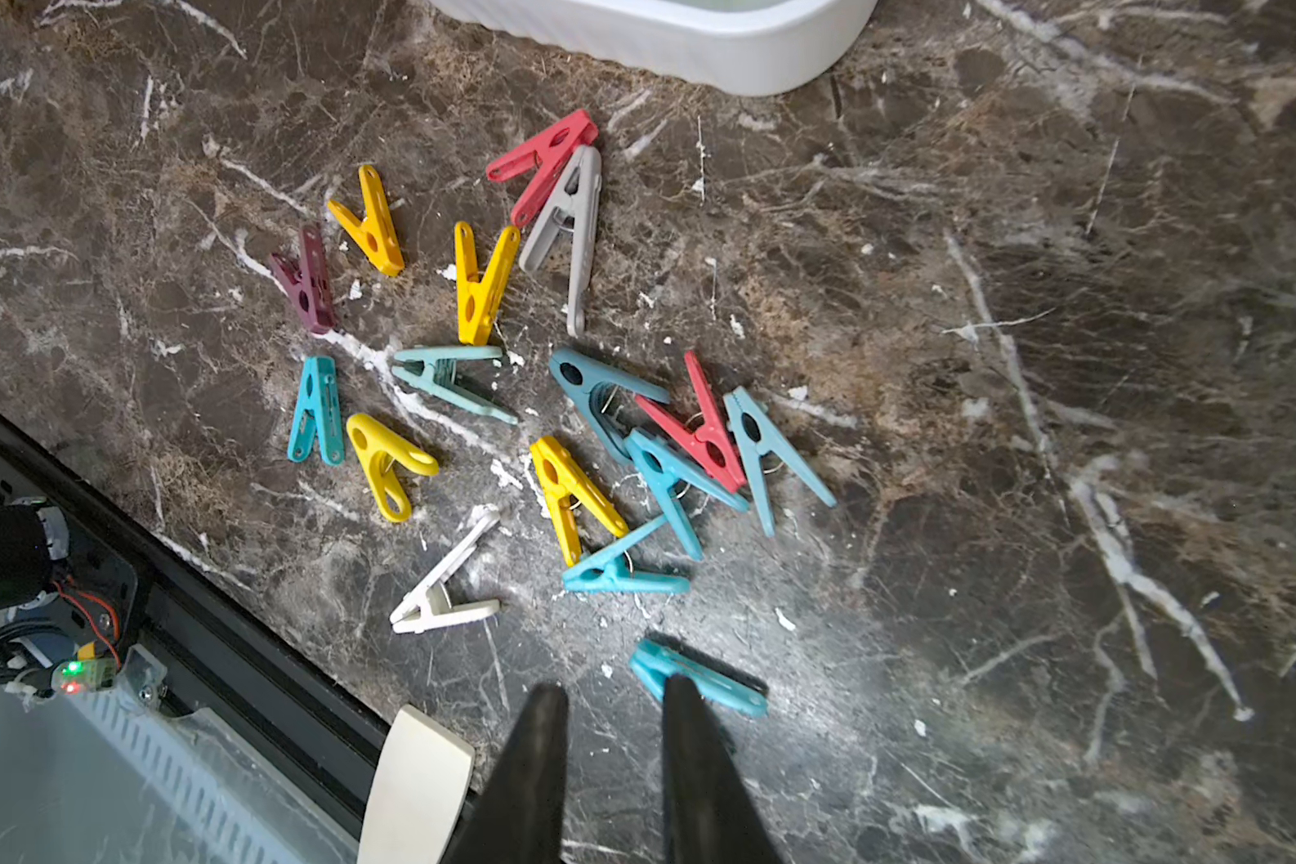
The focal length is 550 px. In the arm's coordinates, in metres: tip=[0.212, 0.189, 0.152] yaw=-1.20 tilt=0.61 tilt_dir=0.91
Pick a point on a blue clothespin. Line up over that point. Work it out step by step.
Blue clothespin: pixel (757, 436)
Going straight down, the gripper lands at: (732, 546)
Offset right in the picture ≈ 0.012 m
Offset up in the picture ≈ 0.044 m
Picture right, in the arm's axes = (cos(yaw), sin(yaw)) = (cos(-1.20), sin(-1.20)) = (0.362, -0.932)
Picture up, in the arm's axes = (-sin(yaw), cos(yaw)) = (0.932, 0.362)
Move = offset right · picture right + offset up · picture up = 0.012 · (0.362, -0.932) + 0.044 · (0.932, 0.362) = (0.045, 0.005) m
Target = tip + move = (0.212, 0.189) + (0.045, 0.005) = (0.257, 0.194) m
Distance to move = √(0.045² + 0.005²) = 0.045 m
Lined up to begin with (within 0.02 m)? 0.045 ≥ 0.02, so no
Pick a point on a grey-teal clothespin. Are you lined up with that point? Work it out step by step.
Grey-teal clothespin: pixel (589, 378)
Going straight down, the gripper lands at: (732, 546)
Offset right in the picture ≈ -0.058 m
Offset up in the picture ≈ 0.066 m
Picture right, in the arm's axes = (cos(yaw), sin(yaw)) = (cos(-1.20), sin(-1.20)) = (0.362, -0.932)
Picture up, in the arm's axes = (-sin(yaw), cos(yaw)) = (0.932, 0.362)
Move = offset right · picture right + offset up · picture up = -0.058 · (0.362, -0.932) + 0.066 · (0.932, 0.362) = (0.041, 0.078) m
Target = tip + move = (0.212, 0.189) + (0.041, 0.078) = (0.253, 0.267) m
Distance to move = √(0.041² + 0.078²) = 0.088 m
Lined up (within 0.02 m)? 0.088 ≥ 0.02, so no
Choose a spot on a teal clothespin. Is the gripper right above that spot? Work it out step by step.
Teal clothespin: pixel (426, 368)
Going straight down, the gripper lands at: (732, 546)
Offset right in the picture ≈ -0.146 m
Offset up in the picture ≈ 0.073 m
Picture right, in the arm's axes = (cos(yaw), sin(yaw)) = (cos(-1.20), sin(-1.20)) = (0.362, -0.932)
Picture up, in the arm's axes = (-sin(yaw), cos(yaw)) = (0.932, 0.362)
Move = offset right · picture right + offset up · picture up = -0.146 · (0.362, -0.932) + 0.073 · (0.932, 0.362) = (0.015, 0.162) m
Target = tip + move = (0.212, 0.189) + (0.015, 0.162) = (0.227, 0.351) m
Distance to move = √(0.015² + 0.162²) = 0.163 m
Lined up (within 0.02 m)? 0.163 ≥ 0.02, so no
